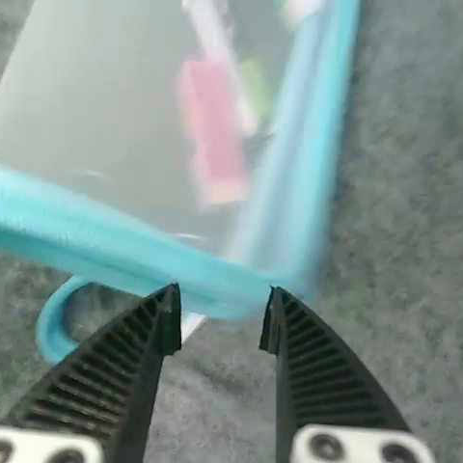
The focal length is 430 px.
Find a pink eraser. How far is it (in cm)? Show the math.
Pixel: (207, 105)
Opposite edges: (200, 60), (224, 201)
Size in the image = √((224 - 200)² + (201 - 60)²) = 143 px
Actual size ≈ 7.5 cm
Distance from the camera = focal length · actual size / size in the image = 430 · 7.5 / 143 = 22.6 cm
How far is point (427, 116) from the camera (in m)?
0.236
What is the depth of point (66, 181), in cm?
22.2
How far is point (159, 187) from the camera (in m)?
0.226
